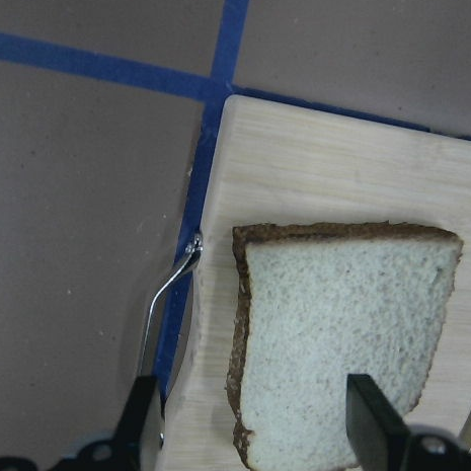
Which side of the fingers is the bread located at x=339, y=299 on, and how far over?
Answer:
right 0.044 m
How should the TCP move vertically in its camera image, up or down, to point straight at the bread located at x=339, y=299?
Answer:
up
